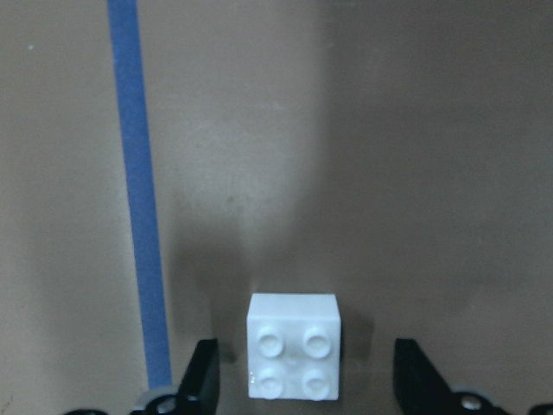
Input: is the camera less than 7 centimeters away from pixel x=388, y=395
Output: No.
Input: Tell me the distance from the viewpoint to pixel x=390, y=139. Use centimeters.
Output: 14.3 centimeters.
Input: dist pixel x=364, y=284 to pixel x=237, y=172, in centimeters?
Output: 6.6 centimeters.
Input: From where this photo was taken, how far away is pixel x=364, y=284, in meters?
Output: 0.157 meters.
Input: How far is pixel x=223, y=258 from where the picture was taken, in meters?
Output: 0.156 meters.
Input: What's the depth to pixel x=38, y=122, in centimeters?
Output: 14.7 centimeters.
